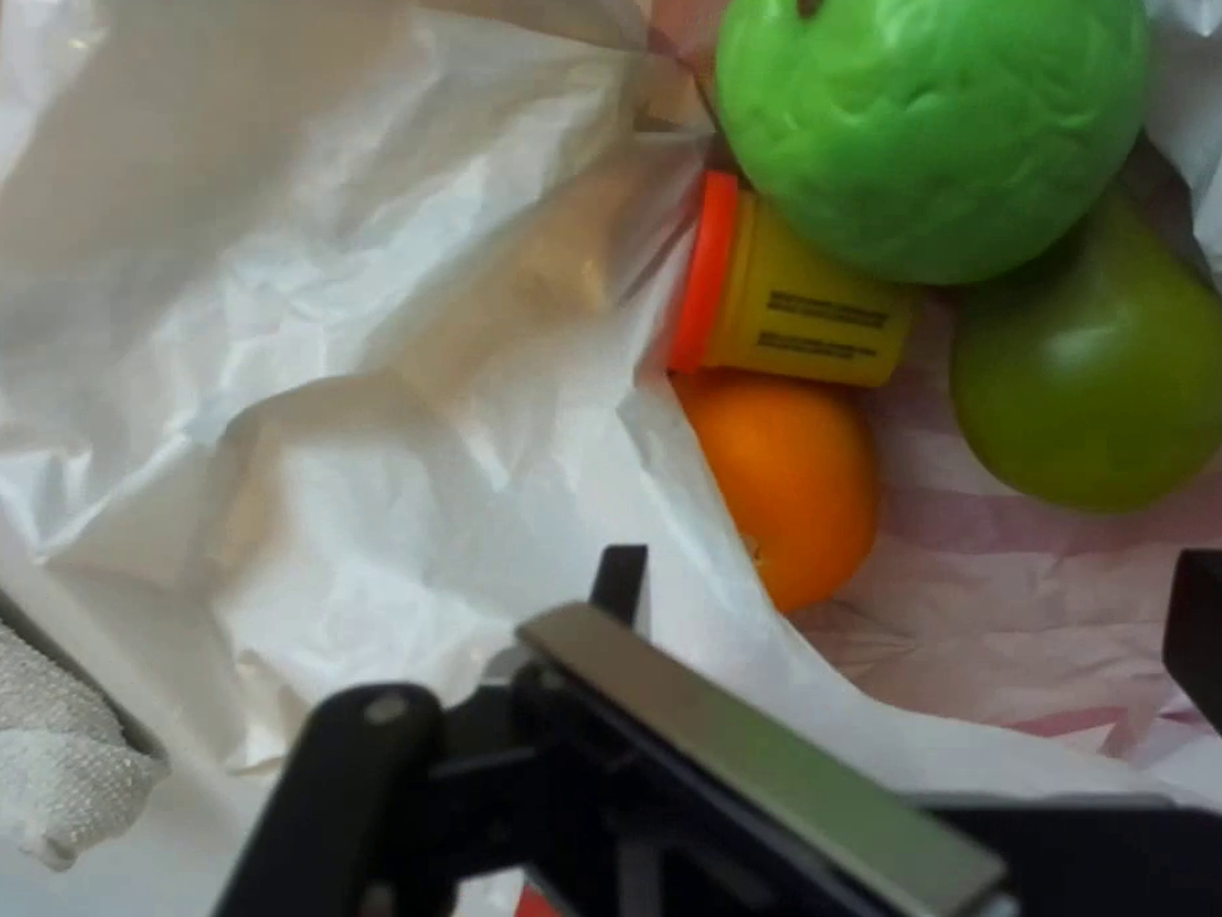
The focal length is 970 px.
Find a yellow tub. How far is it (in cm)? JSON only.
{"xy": [806, 308], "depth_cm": 22.7}
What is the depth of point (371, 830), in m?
0.084
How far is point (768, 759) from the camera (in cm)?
8.9
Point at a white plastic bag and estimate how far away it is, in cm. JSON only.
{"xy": [381, 428], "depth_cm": 21.1}
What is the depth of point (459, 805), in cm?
10.8
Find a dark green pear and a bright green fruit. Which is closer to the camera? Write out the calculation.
Dark green pear: at (1098, 373), depth: about 21.3 cm
Bright green fruit: at (939, 110), depth: about 16.3 cm
Compare the depths: 16.3 < 21.3
Closer to the camera: bright green fruit
